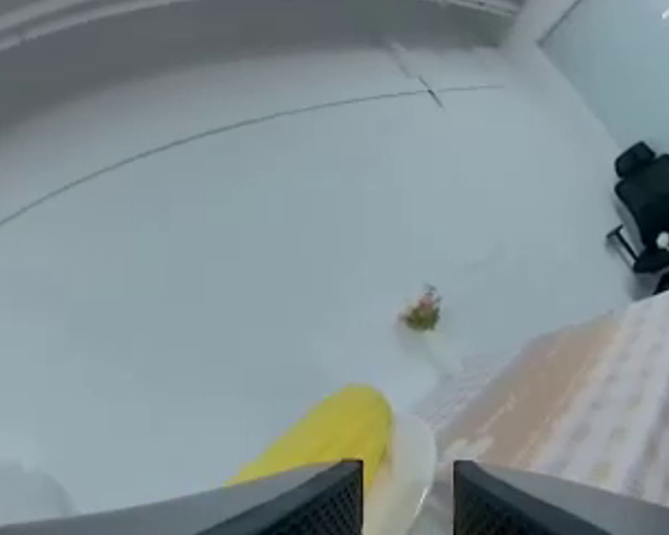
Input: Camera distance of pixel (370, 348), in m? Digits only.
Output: 1.2
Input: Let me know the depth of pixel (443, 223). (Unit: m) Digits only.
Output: 1.5
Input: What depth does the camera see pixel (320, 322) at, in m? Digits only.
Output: 1.2
